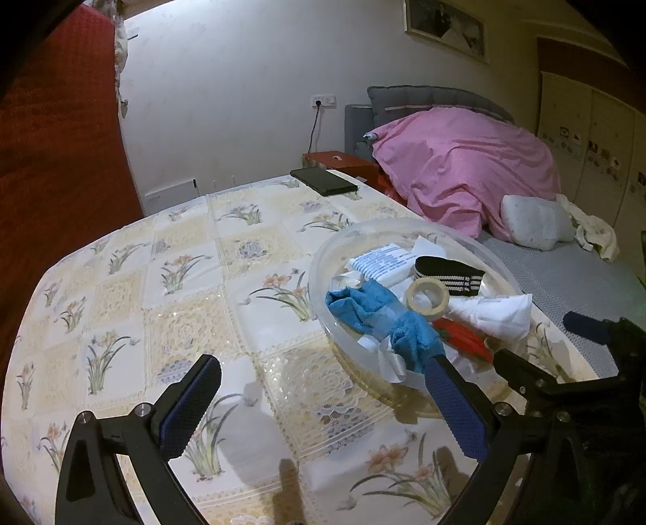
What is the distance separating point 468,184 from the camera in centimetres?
83.8

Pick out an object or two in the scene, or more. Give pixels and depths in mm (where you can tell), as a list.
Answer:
- red pouch (464,339): 178 mm
- white mask (497,319): 176 mm
- black phone (323,181): 475 mm
- pink quilt (464,170): 845 mm
- clear plastic bowl (323,259)
- white pillow (533,222): 839 mm

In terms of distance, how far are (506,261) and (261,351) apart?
102.8 cm

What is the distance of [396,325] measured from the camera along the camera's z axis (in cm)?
16.9

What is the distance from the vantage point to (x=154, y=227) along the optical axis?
1.218 ft

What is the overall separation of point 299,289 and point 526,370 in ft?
0.714

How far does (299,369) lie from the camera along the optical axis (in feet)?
0.638

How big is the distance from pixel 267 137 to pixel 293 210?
1426 mm

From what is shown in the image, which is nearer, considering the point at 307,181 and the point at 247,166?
the point at 307,181

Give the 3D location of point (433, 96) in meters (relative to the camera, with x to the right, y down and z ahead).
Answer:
(0.807, -1.393, 1.324)

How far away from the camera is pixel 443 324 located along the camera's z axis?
0.627 ft

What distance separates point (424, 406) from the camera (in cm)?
16.7

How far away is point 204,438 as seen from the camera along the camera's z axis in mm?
145

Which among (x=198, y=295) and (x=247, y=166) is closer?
(x=198, y=295)

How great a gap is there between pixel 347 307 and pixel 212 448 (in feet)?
0.511

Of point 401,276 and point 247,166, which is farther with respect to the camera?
point 247,166

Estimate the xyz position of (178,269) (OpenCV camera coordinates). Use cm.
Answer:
(-19.0, -1.9, 28.4)

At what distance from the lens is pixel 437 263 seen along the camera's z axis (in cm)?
22.9
